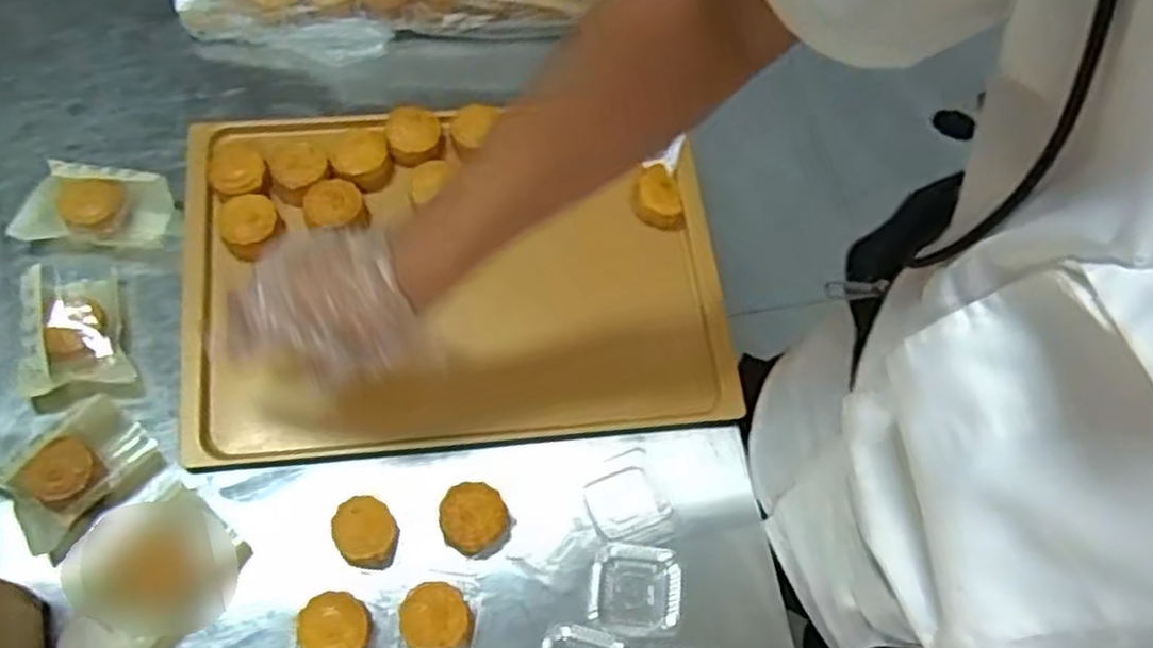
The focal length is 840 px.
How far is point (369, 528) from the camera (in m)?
0.588
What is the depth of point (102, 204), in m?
0.659
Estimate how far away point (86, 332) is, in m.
0.623
